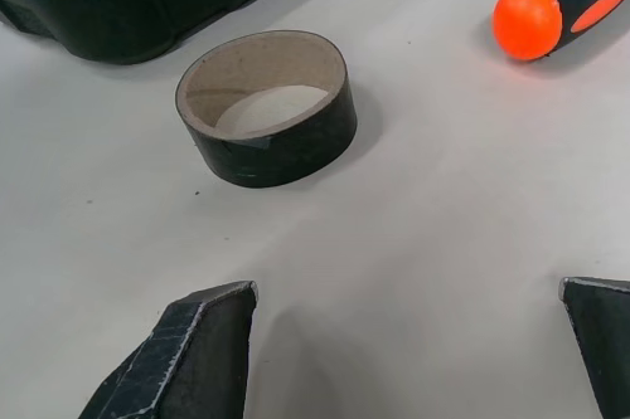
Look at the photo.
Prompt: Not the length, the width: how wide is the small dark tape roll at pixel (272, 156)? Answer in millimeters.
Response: around 42 mm

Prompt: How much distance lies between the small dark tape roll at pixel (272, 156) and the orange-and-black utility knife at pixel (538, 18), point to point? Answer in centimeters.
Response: around 7.9 cm

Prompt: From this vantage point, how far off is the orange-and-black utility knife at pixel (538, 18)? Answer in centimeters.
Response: around 13.2 cm

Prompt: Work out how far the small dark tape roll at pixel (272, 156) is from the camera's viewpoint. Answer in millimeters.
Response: around 125 mm

